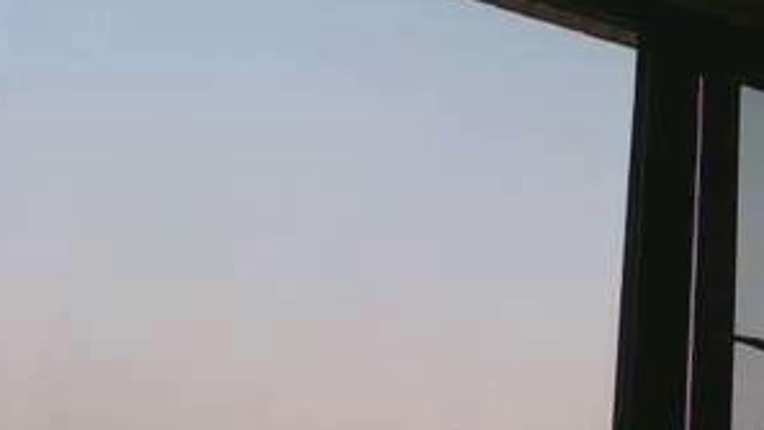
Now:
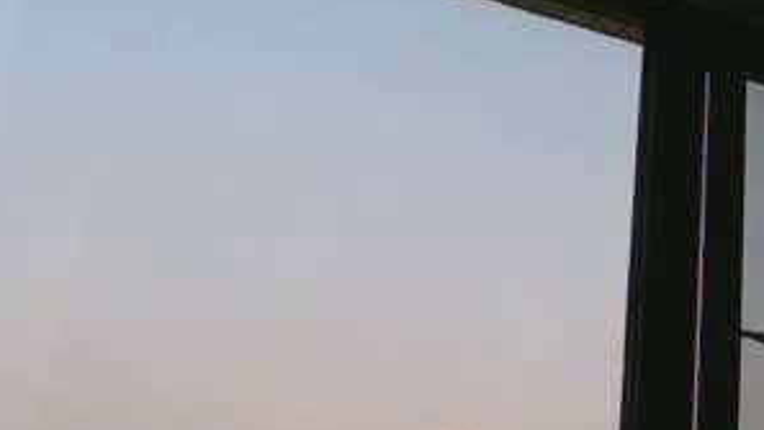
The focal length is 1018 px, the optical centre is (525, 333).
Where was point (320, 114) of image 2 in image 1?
[313, 116]
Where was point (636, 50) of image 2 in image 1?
[630, 53]
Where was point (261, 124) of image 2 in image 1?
[254, 126]
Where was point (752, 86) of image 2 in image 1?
[746, 90]
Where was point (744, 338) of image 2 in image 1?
[737, 343]
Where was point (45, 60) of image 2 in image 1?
[37, 60]
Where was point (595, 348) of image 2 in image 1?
[588, 352]
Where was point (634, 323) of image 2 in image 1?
[627, 326]
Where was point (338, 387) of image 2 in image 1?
[330, 389]
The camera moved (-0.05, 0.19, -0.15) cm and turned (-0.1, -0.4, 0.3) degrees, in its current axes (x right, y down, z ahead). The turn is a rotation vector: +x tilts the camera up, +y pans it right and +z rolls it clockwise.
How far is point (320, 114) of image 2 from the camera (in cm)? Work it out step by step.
Same point in image 1: (313, 116)
Lens distortion: small
Without the rotation = (313, 116) rotated by (0.1, 0.4, -0.3) degrees = (319, 116)
Shift in y = 116 - 114 = 2 px, too small to triangulate
Estimated depth ≈ 112.5 cm
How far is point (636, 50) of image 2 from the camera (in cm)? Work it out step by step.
Same point in image 1: (630, 53)
Lens distortion: small
Without the rotation = (630, 53) rotated by (0.1, 0.4, -0.3) degrees = (636, 50)
Shift in x = 636 - 636 = 0 px, too small to triangulate
Estimated depth ≈ 128.9 cm
